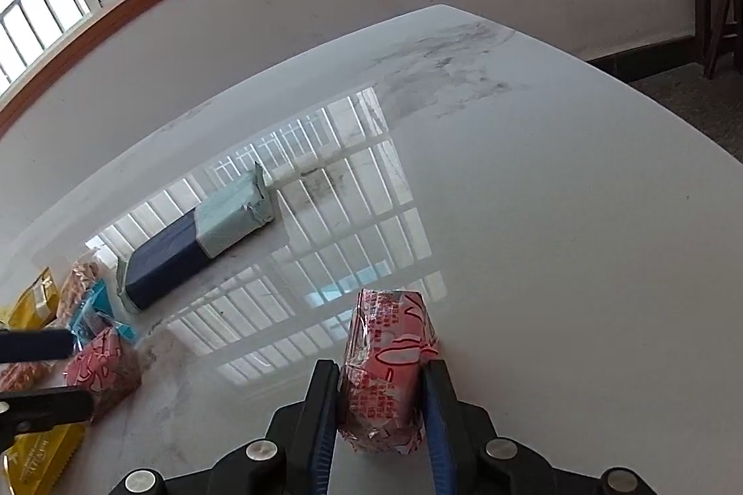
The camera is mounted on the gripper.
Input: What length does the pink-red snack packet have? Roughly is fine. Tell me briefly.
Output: Around 5 centimeters long.
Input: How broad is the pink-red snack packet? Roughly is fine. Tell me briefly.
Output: The pink-red snack packet: about 2 centimeters.
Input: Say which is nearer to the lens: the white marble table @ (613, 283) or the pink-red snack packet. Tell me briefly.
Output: Should be the pink-red snack packet.
